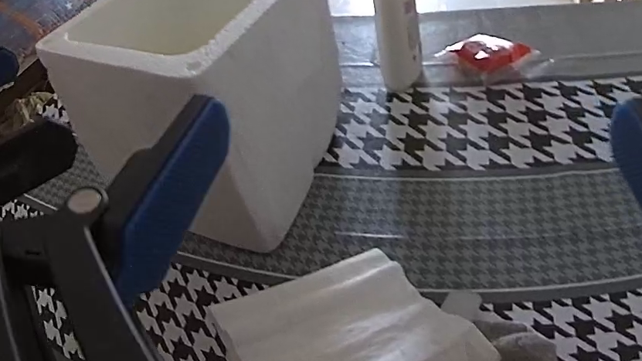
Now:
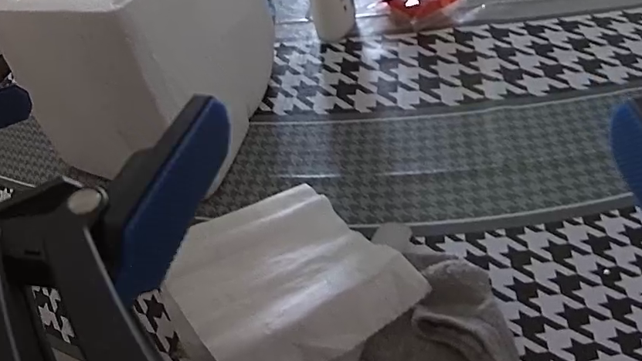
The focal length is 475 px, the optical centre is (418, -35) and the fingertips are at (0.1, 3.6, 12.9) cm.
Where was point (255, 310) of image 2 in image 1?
out of view
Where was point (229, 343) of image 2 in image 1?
out of view
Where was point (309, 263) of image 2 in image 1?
[382, 332]
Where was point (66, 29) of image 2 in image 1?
[133, 87]
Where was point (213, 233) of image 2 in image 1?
[285, 299]
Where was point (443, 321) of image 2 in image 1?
out of view
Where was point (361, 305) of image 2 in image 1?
out of view
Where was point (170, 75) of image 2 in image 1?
[242, 137]
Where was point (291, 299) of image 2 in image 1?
out of view
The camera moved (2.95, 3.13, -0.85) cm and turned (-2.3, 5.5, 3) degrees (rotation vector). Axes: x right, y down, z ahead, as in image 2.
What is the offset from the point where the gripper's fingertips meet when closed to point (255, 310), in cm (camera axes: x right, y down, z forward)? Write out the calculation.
Match in image 1: out of view, so can't triangulate
Estimated depth ≈ 17.3 cm
Right of the camera ≈ -7.8 cm
Down from the camera ≈ 16.6 cm
From the fingertips = (right, down, depth) - fingertips = (-7.8, 16.6, 17.3) - (0.1, 3.6, 12.9) = (-7.9, 13.0, 4.4) cm
Would the fingertips close on that exact spot? no
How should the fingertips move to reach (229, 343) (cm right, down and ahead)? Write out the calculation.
Match in image 1: out of view, so can't triangulate
Estimated depth ≈ 14.9 cm
Right of the camera ≈ -8.5 cm
Down from the camera ≈ 17.0 cm
From the fingertips = (right, down, depth) - fingertips = (-8.5, 17.0, 14.9) - (0.1, 3.6, 12.9) = (-8.6, 13.4, 2.0) cm
Would the fingertips close on that exact spot? no
